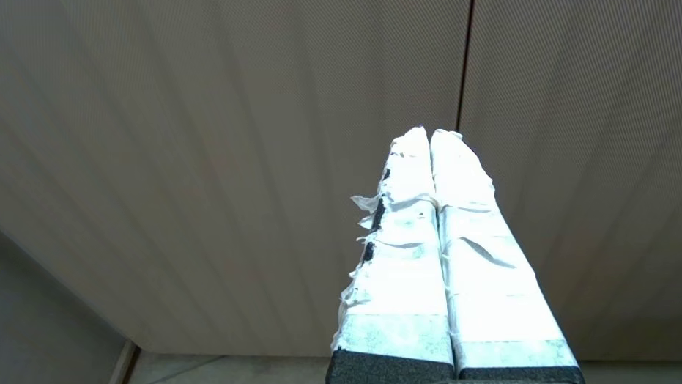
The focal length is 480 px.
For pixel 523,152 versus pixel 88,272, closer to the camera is pixel 523,152.
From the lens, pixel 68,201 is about 0.438 m away.
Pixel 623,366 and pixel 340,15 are 0.706 m apart.
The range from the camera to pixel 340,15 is 0.258 m.
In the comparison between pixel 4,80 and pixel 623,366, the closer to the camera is pixel 4,80.
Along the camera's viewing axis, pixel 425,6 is 0.248 m out.
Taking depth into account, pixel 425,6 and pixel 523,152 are 0.136 m apart.
